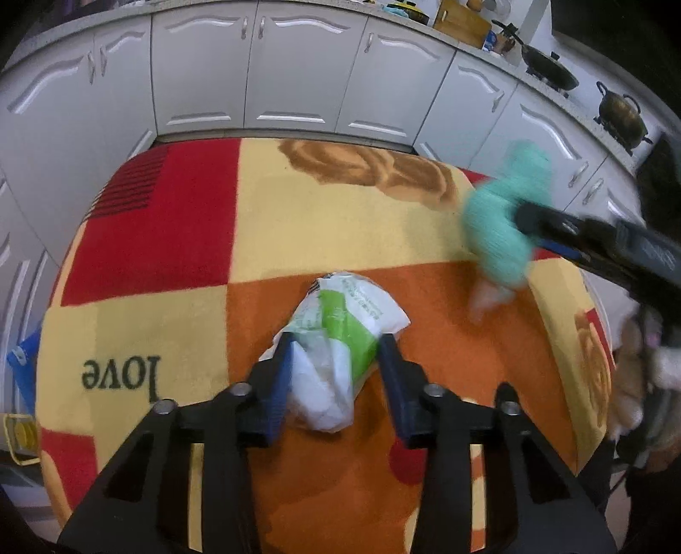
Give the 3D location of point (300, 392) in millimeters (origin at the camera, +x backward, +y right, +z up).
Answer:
(-99, -15, -46)

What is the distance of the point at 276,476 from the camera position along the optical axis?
0.306ft

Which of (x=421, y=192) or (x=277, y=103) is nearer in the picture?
(x=421, y=192)

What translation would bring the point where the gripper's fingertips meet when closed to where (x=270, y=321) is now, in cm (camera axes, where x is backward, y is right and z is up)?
(-0.5, -3.5, 1.2)

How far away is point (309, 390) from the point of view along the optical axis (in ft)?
0.323

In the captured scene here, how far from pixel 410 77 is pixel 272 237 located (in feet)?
4.238

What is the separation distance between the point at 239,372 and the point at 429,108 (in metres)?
1.483

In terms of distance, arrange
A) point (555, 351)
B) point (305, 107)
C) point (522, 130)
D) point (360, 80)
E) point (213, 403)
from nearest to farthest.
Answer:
point (213, 403) → point (555, 351) → point (522, 130) → point (360, 80) → point (305, 107)

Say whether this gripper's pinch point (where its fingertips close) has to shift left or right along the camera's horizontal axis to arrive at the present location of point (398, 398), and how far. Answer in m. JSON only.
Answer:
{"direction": "right", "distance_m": 0.020}

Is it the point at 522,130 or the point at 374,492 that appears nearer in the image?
the point at 374,492

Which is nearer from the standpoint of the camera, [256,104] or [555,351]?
[555,351]

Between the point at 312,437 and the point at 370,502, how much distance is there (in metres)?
0.047

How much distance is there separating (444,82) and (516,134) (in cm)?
55.1

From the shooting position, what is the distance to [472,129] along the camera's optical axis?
2.893 feet

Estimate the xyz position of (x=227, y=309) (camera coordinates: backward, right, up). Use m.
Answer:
(-0.133, -0.059, -0.017)

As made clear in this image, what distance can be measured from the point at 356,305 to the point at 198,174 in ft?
0.564

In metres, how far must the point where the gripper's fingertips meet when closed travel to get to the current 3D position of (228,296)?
0.065

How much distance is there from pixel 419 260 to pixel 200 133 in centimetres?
130.3

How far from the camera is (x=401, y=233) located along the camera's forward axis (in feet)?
0.639

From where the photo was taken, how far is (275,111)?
103.8cm

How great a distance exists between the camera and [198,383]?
10.8 cm

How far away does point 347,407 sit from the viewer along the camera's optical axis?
96 millimetres

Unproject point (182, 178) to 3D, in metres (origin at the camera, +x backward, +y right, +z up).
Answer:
(-0.178, -0.128, 0.083)

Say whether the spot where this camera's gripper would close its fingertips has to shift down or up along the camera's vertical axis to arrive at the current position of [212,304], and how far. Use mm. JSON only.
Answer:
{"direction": "up", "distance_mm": 21}

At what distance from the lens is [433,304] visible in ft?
0.544

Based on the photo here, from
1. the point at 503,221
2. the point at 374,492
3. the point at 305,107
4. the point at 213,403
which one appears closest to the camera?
the point at 213,403

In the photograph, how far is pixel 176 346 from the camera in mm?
114
